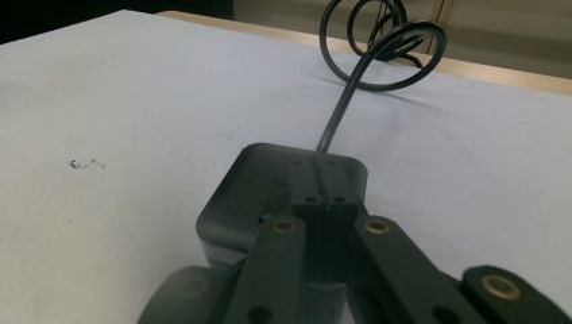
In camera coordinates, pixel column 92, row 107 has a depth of 28.6 cm.
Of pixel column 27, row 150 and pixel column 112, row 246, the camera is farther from pixel column 27, row 150.
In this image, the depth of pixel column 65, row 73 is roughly 34.7 cm.
